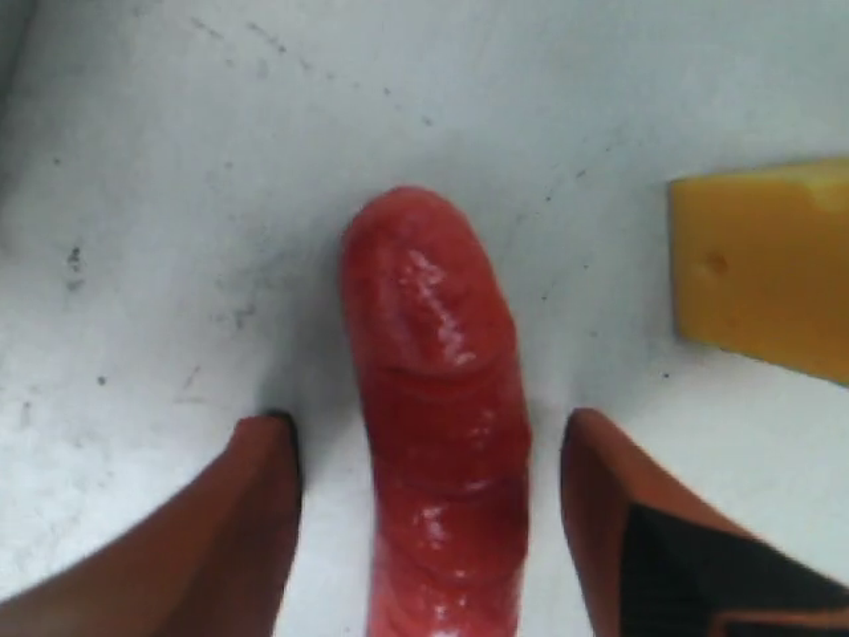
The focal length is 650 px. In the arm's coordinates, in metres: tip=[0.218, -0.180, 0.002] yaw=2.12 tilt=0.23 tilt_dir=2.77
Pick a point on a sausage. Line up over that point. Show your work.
Sausage: at (438, 439)
Spot straight below the gripper: (431, 463)
Gap right in the picture ≈ -0.003 m
Gap up in the picture ≈ 0.012 m
Picture right, in the arm's axes = (cos(yaw), sin(yaw)) = (cos(2.12), sin(2.12)) = (-0.522, 0.853)
Picture up, in the arm's axes = (-sin(yaw), cos(yaw)) = (-0.853, -0.522)
Move = gap right × picture right + gap up × picture up = -0.003 × (-0.522, 0.853) + 0.012 × (-0.853, -0.522) = (-0.009, -0.009) m
Goal = tip + move = (0.218, -0.180) + (-0.009, -0.009) = (0.209, -0.189) m
Length of the move = √((-0.009)² + (-0.009)²) = 0.013 m
Already lined up (within 0.02 m)? 0.013 < 0.02, so yes
